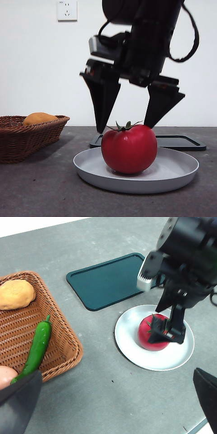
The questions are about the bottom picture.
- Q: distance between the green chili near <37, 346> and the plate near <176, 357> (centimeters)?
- About 30 cm.
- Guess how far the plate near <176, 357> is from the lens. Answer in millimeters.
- Estimated at 453 mm.
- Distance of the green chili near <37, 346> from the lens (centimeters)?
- It's roughly 42 cm from the lens.
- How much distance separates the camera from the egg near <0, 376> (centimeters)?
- Somewhere near 37 cm.
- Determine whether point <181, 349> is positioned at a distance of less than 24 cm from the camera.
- No.
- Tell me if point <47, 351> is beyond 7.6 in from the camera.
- Yes.
